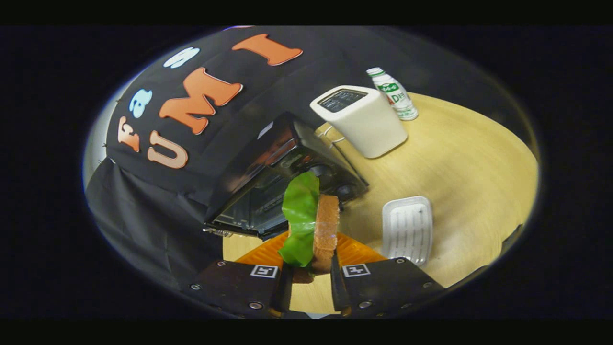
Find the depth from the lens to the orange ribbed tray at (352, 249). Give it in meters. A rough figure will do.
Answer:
0.10 m, roughly.
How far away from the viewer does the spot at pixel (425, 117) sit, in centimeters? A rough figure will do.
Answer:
About 28 cm from the camera.
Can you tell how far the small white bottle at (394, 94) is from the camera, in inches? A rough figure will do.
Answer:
Looks like 10 in.
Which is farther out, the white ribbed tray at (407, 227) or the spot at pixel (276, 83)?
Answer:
The spot at pixel (276, 83), it's more distant.
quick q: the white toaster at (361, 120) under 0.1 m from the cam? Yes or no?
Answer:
No
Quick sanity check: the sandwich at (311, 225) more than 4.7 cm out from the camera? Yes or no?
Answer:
Yes
